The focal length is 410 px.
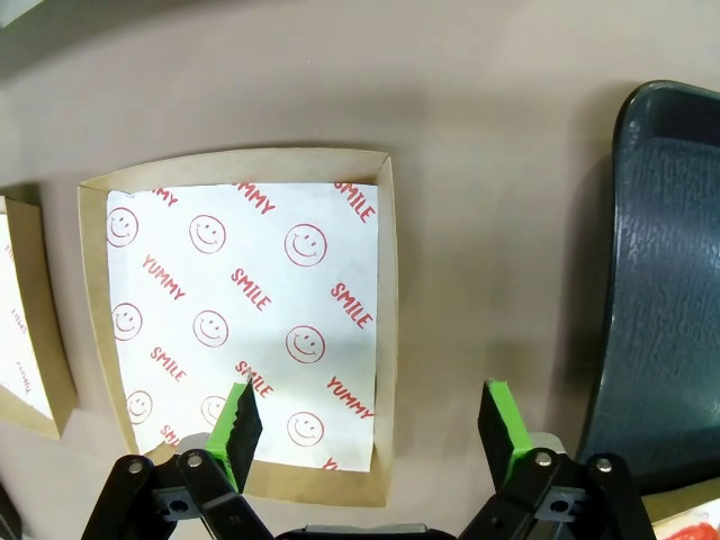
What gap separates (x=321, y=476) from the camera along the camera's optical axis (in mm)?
175

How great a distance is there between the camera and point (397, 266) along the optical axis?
6.43 inches

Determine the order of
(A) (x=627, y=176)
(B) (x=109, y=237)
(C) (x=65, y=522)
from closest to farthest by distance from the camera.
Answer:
(A) (x=627, y=176) < (B) (x=109, y=237) < (C) (x=65, y=522)

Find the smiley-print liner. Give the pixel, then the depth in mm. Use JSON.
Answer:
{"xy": [226, 315], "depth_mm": 175}

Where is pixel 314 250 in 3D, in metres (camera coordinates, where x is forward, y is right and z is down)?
(0.162, -0.019, -0.011)

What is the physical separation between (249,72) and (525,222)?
0.130m

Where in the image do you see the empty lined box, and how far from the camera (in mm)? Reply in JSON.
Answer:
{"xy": [388, 336], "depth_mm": 164}

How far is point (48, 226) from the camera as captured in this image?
0.182 m

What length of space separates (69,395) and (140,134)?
163mm

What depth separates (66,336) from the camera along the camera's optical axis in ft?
0.647

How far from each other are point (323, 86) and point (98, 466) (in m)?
0.277

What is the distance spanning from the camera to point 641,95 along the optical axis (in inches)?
4.33

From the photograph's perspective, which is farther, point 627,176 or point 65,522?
point 65,522

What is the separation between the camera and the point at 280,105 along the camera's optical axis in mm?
154

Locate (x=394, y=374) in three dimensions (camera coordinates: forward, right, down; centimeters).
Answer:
(16.7, 1.4, 4.0)

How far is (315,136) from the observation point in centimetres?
15.6

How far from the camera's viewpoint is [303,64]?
5.87 inches

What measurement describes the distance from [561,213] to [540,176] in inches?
0.69
